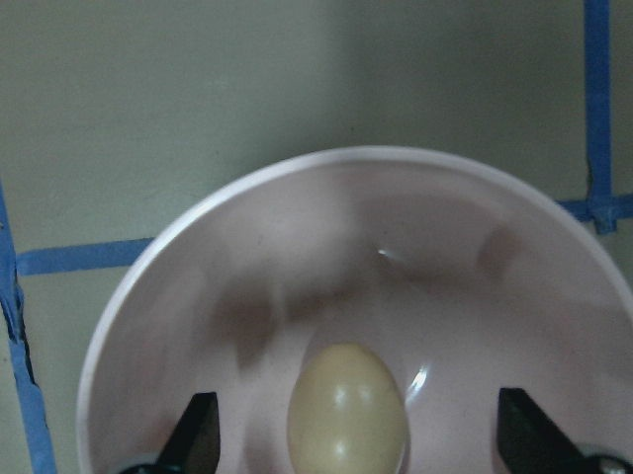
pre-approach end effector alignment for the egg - Left by 0.2 centimetres, down by 0.5 centimetres.
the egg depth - 15.4 centimetres.
